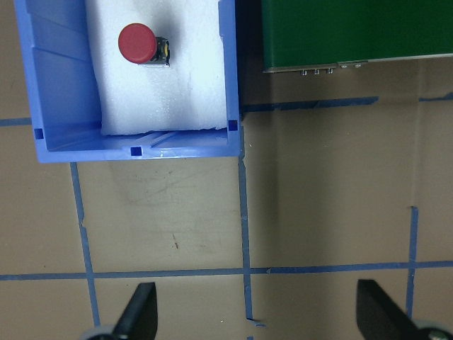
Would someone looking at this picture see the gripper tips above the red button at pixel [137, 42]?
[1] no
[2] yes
1
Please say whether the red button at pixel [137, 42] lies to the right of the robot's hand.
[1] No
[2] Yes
1
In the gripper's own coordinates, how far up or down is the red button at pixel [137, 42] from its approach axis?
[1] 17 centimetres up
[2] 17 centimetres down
1
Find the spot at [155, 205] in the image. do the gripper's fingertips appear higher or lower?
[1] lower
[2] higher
1
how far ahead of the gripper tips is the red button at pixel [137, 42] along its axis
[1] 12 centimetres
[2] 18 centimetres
2
